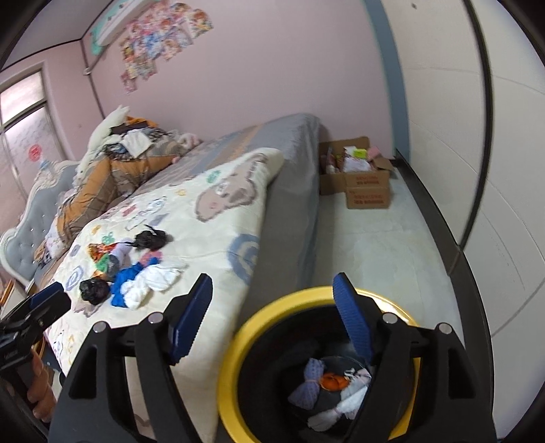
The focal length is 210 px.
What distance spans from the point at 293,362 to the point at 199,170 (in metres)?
0.974

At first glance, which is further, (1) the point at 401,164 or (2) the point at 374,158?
(2) the point at 374,158

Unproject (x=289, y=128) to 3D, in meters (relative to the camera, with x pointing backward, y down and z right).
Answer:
(-1.124, -0.533, 0.091)

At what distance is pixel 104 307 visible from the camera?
30.4 cm

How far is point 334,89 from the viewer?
1.277m

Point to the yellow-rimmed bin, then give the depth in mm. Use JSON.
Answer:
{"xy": [238, 344], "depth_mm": 250}

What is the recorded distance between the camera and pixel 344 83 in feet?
4.024

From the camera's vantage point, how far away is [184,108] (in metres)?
1.598

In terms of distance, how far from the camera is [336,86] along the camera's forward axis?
125.8 cm

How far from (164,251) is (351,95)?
1.553m

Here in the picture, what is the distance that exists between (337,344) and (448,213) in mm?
756

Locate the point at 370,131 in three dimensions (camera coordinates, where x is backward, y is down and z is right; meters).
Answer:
(-1.415, -0.709, 0.762)

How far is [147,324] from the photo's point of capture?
0.067 meters

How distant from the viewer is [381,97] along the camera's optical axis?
3.971ft

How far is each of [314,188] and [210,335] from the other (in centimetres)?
79.2

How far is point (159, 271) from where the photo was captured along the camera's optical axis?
0.325m

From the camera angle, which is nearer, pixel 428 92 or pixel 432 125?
pixel 428 92

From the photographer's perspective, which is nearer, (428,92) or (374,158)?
(428,92)
